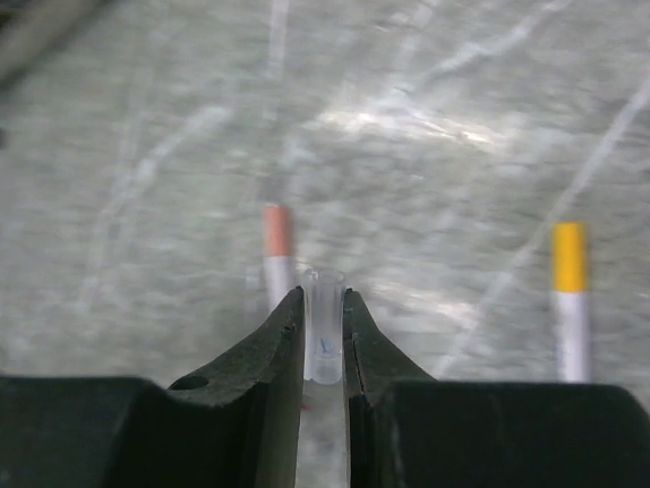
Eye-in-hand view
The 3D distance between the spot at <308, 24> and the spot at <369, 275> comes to fifteen centimetres.
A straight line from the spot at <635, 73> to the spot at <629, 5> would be three centimetres long.
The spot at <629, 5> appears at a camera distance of eighteen centimetres.
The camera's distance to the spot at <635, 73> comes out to eighteen centimetres.
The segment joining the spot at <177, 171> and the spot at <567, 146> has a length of twenty-five centimetres.
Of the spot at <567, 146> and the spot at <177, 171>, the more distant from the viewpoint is the spot at <177, 171>.
